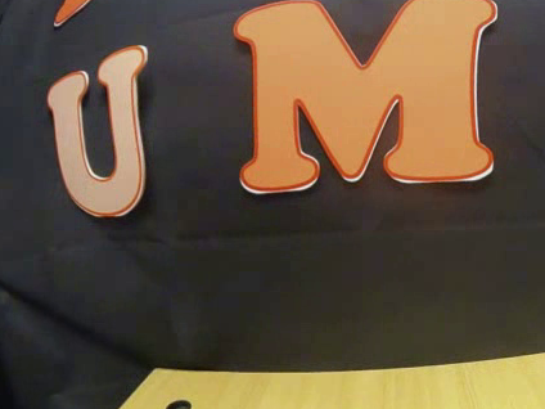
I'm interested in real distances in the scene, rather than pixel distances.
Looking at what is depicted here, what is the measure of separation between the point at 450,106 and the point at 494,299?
35.2cm

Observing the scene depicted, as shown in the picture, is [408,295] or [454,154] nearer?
[454,154]

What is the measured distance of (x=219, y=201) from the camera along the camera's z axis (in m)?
0.648

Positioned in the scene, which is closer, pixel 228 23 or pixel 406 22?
pixel 406 22

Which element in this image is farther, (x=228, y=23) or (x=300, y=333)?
(x=300, y=333)

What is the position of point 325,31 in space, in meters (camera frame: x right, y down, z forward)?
(0.045, -0.263, 0.522)

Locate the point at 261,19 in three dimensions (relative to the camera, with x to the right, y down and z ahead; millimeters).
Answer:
(-49, -291, 547)

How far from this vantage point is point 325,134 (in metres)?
0.560

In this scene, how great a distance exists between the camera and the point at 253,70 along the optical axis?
57.0 centimetres

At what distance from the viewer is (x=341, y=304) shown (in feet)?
2.116

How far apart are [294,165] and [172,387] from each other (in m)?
0.555

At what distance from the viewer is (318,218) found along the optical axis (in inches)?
23.86

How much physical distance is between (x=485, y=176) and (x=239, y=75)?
393 millimetres

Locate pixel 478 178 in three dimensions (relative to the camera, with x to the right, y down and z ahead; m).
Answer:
(0.279, -0.045, 0.516)

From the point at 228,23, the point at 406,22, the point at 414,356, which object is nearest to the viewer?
the point at 406,22

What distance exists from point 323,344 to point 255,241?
234 millimetres

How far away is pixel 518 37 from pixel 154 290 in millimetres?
749

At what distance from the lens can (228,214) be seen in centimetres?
65.0

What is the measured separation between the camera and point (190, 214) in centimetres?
67.0

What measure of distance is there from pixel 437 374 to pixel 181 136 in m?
0.618

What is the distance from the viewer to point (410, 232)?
1.876 ft

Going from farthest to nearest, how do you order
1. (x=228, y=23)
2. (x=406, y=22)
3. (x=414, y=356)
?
(x=414, y=356) > (x=228, y=23) > (x=406, y=22)

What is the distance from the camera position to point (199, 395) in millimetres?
721
